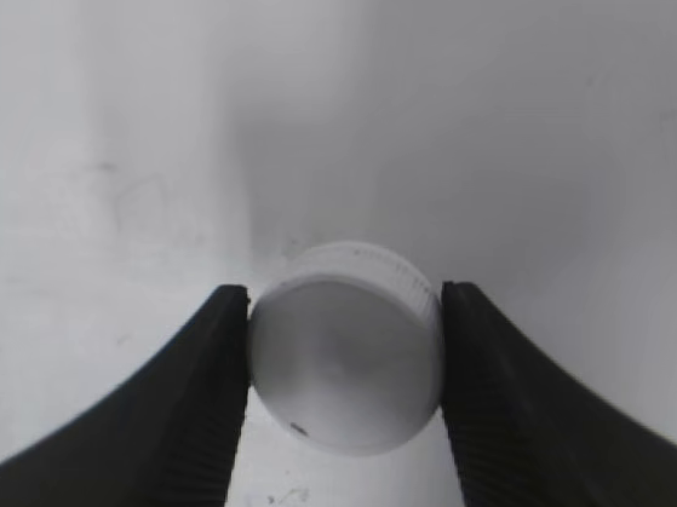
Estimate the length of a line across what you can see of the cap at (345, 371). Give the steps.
True span ≈ 4.2 cm
Opposite edges: (345, 242), (345, 453)
Apparent span = 453 - 242 = 211 px
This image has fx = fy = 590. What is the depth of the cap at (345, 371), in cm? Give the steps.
Depth = focal length · true span / apparent span = 590 · 4.2 / 211 = 11.7 cm
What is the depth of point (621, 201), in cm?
12.7
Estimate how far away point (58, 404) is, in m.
0.154
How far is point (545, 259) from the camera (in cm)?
13.2
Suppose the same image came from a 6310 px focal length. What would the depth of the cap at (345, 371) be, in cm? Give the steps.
Depth = focal length · true span / apparent span = 6310 · 4.2 / 211 = 125.6 cm
